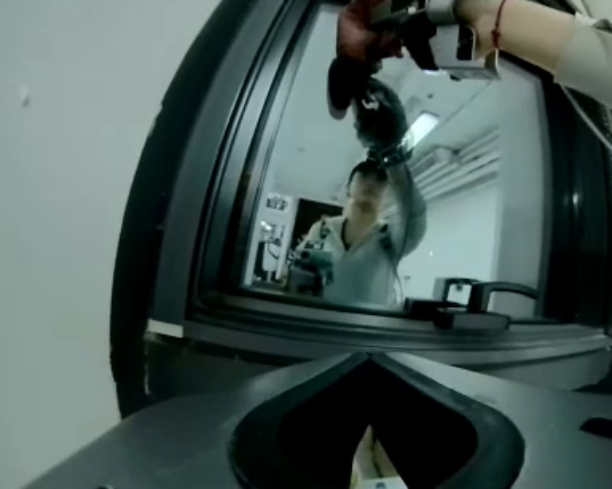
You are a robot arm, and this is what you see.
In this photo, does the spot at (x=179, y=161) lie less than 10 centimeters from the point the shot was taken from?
no
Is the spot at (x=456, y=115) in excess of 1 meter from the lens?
yes
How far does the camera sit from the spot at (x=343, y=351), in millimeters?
199 millimeters
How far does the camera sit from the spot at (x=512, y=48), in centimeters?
13.5 centimeters
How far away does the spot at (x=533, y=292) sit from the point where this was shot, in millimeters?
245 millimeters
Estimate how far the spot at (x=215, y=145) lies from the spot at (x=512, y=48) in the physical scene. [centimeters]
29.7 centimeters
